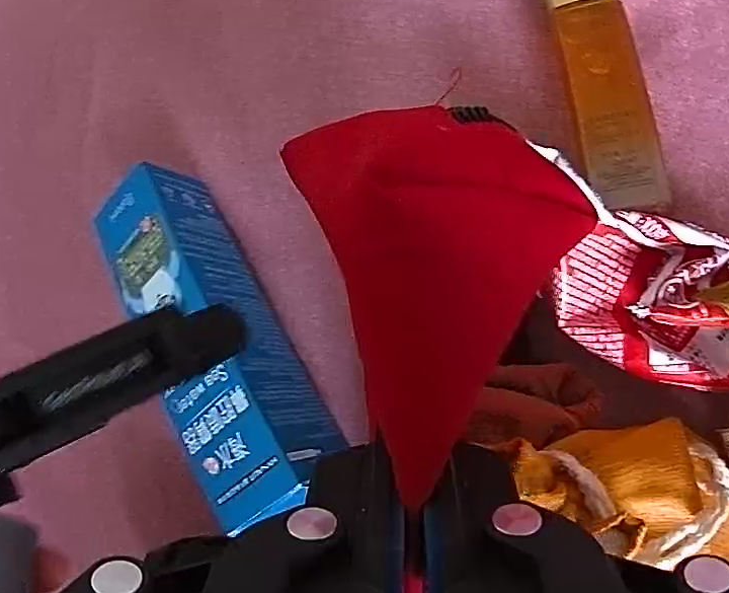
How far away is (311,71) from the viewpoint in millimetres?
281

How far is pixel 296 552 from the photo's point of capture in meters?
0.078

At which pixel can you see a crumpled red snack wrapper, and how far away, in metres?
(676, 310), 0.160 metres

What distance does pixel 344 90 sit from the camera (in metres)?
0.270

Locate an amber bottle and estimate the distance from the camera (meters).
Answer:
[600,72], 0.194 meters

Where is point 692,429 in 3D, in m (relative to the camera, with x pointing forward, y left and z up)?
(0.187, -0.110, -0.047)

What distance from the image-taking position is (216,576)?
0.239ft

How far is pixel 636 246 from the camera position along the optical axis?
0.544 feet

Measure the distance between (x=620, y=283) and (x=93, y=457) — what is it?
29.5 cm

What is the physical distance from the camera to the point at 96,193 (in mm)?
348

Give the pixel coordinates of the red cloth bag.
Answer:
(438, 254)

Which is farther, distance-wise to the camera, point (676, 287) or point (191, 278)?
point (191, 278)

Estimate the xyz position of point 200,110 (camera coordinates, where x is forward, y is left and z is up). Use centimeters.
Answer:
(31.3, 8.8, 9.7)

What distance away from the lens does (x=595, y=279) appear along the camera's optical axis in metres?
0.168

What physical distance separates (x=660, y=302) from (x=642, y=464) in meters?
0.047

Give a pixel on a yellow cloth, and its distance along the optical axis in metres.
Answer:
[646, 483], 0.144 metres

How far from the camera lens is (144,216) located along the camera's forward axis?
0.274m

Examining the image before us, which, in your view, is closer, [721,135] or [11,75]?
[721,135]

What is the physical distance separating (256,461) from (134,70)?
0.836 ft

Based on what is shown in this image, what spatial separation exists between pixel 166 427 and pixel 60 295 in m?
0.123

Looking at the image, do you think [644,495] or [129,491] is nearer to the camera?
[644,495]
